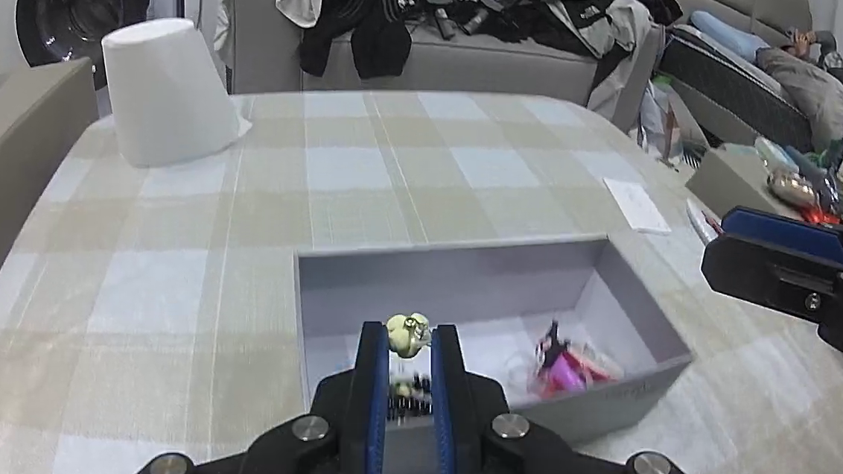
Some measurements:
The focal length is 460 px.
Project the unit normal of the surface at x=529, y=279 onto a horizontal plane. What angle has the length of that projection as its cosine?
1 deg
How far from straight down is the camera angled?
52 deg
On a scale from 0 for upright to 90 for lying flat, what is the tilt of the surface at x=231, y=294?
90 deg
